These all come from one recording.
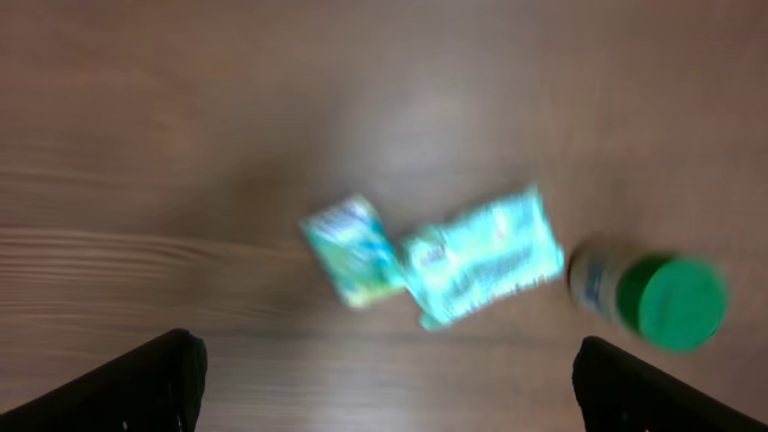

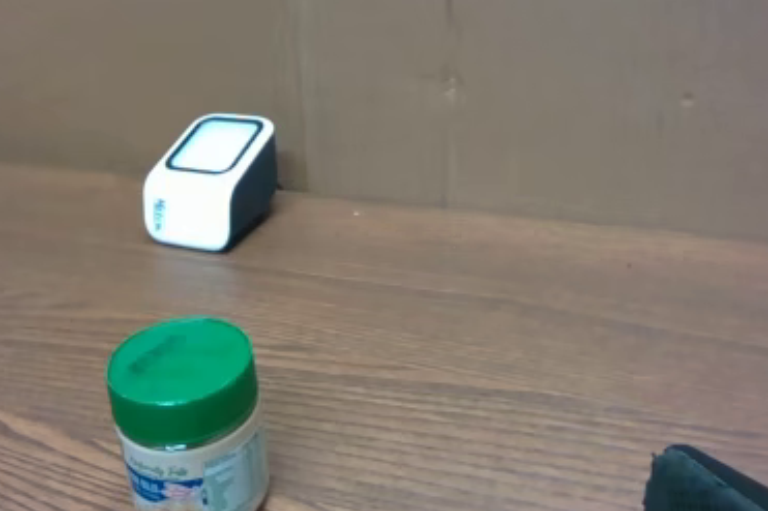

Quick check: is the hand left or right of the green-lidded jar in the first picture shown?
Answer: left
